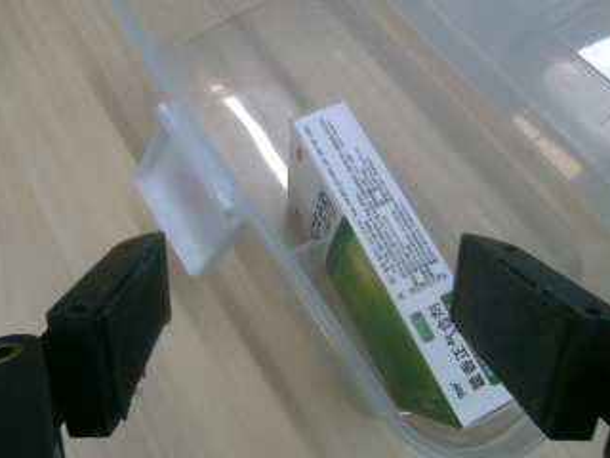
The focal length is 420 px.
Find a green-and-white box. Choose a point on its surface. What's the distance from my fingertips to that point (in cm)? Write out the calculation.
Where the fingertips would meet: at (304, 253), depth ≈ 11.2 cm
Green-and-white box: at (389, 271), depth ≈ 16.0 cm
Ahead = object depth − fingertip depth = 16.0 − 11.2 = 4.8 cm
Right of the fingertips ≈ 3.7 cm
Down from the fingertips ≈ 1.0 cm
Distance = √(ahead² + right² + down²) = √(4.8² + 3.7² + 1.0²) = 6.1 cm
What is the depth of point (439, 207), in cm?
27.4
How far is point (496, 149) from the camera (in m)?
0.287
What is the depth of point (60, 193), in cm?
28.0
